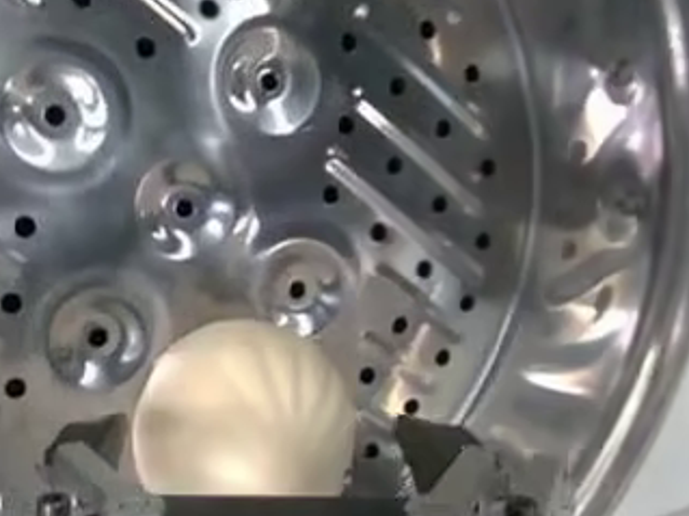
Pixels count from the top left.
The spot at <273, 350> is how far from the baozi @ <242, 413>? 24 mm
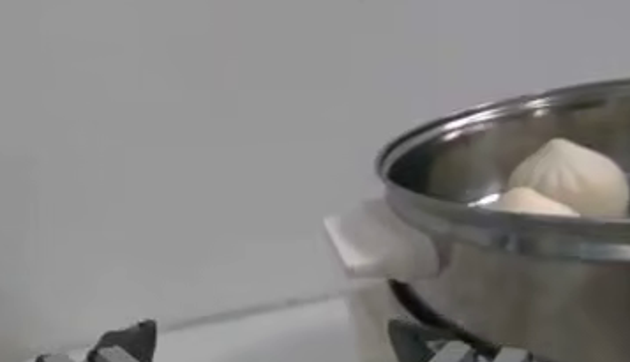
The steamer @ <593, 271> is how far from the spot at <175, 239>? 484 mm
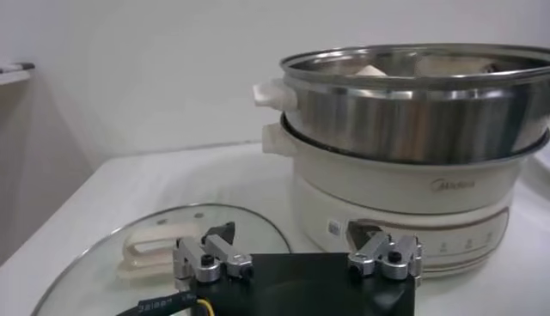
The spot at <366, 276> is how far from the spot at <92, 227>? 435 mm
